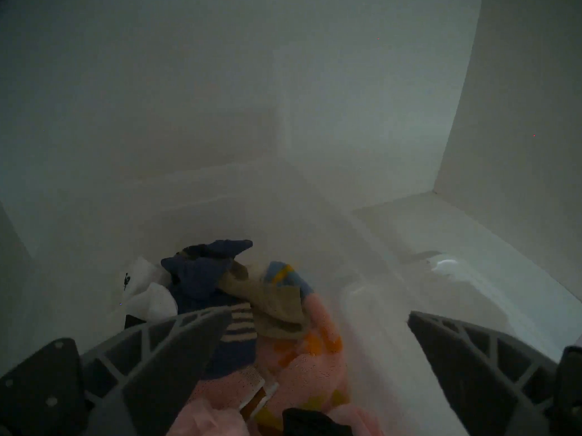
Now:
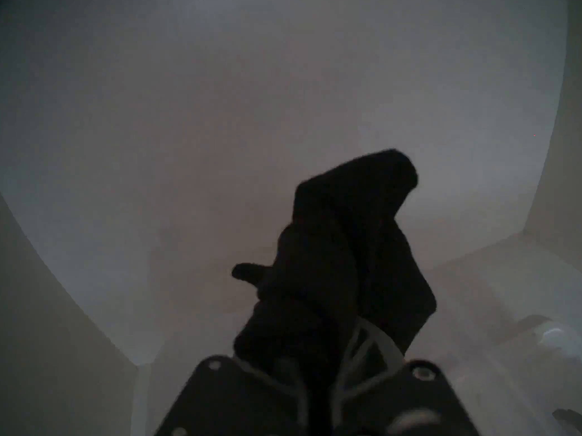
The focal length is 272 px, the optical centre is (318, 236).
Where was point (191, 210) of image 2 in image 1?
[117, 112]
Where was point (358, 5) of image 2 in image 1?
out of view
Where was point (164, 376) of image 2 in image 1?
[80, 291]
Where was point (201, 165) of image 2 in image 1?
[131, 69]
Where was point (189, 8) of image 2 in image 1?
out of view
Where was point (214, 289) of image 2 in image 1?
[133, 200]
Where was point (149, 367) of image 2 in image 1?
[67, 284]
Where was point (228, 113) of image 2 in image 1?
[161, 26]
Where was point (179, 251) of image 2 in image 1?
[102, 153]
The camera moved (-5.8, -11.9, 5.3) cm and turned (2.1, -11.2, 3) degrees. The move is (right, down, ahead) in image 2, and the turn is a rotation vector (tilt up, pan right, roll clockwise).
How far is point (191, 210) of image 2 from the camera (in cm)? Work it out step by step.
Match in image 1: (117, 112)
Lens distortion: too large to triangulate
Depth ≈ 35.4 cm
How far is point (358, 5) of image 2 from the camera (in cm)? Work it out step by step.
Match in image 1: out of view, so can't triangulate
Depth ≈ 28.2 cm
